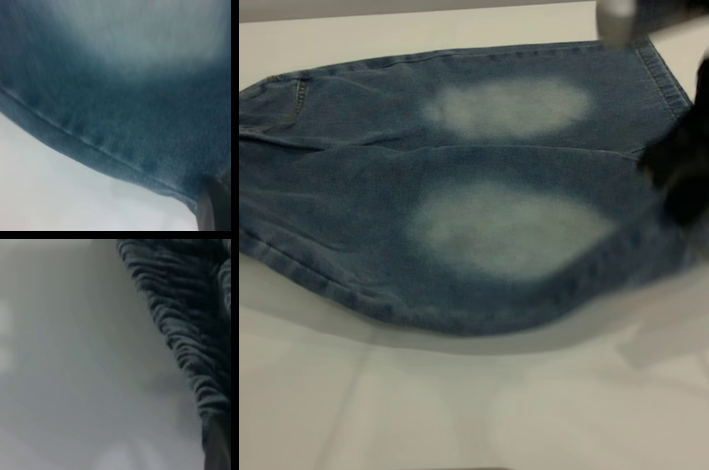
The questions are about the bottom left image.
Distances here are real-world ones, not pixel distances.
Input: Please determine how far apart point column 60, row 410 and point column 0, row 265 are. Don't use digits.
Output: Three inches.
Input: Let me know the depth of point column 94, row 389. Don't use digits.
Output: Nine inches.
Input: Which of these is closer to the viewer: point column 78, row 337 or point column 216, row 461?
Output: Point column 216, row 461.
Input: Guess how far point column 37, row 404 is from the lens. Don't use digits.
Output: Nine inches.
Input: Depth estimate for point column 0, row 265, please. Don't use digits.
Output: Nine inches.
